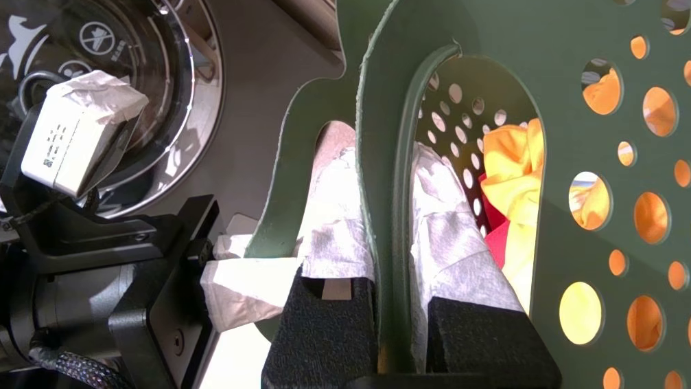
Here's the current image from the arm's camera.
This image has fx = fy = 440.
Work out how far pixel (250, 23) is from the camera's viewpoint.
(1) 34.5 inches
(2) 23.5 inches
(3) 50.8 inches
(1) 34.5 inches
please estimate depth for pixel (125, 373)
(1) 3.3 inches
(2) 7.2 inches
(2) 7.2 inches
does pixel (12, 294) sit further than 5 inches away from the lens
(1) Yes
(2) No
(1) Yes
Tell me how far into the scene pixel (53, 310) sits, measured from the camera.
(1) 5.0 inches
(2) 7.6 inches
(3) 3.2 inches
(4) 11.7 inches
(2) 7.6 inches
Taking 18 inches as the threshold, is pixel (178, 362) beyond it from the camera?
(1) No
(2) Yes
(1) No
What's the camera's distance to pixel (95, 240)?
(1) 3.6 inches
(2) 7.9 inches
(2) 7.9 inches
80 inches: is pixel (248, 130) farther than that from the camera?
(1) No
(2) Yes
(1) No
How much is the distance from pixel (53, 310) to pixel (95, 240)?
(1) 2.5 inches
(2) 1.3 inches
(2) 1.3 inches
